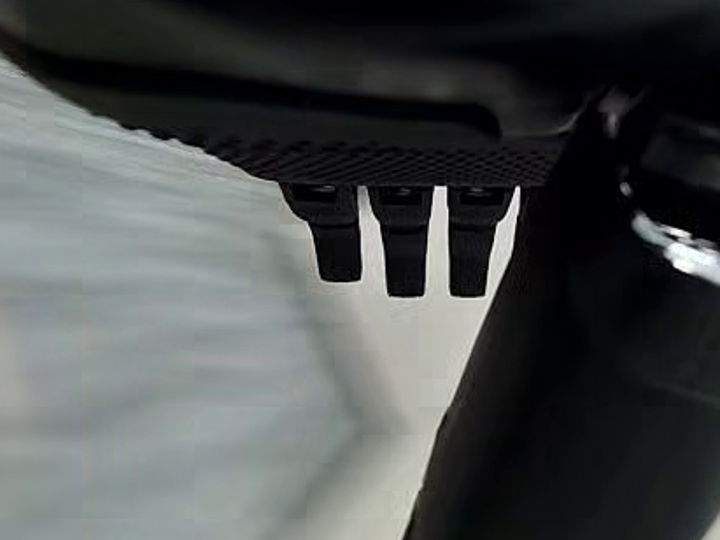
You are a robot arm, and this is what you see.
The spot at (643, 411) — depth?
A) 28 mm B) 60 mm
B)
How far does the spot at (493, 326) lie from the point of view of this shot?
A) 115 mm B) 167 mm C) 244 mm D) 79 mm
D)
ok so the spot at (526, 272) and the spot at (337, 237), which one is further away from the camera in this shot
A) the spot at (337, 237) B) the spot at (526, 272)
A)
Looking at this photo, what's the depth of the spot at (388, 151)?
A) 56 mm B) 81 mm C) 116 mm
B)
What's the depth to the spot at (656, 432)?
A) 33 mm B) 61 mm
B)
